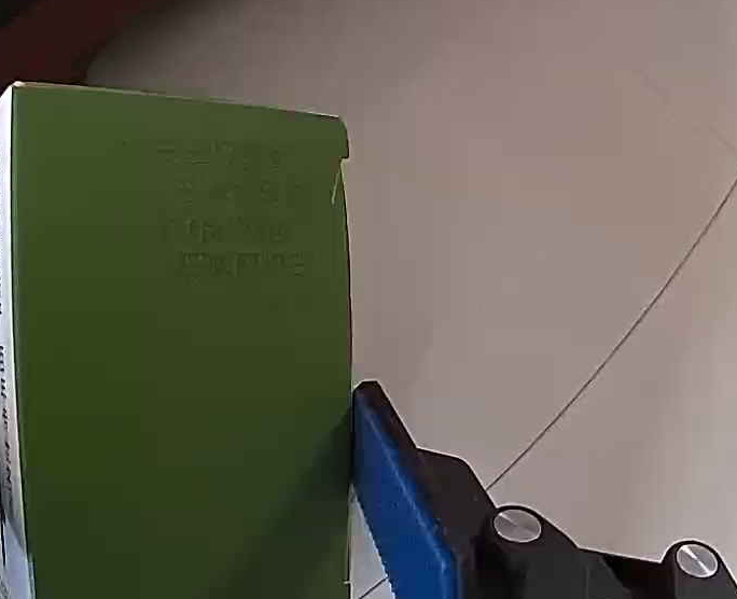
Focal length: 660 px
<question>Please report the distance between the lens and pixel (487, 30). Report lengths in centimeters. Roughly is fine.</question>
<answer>81 centimeters.</answer>
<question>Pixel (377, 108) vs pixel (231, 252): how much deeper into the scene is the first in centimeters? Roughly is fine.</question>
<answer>66 centimeters.</answer>
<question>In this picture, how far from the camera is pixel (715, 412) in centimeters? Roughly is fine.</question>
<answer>64 centimeters.</answer>
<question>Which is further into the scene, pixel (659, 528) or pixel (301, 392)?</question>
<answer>Pixel (659, 528).</answer>
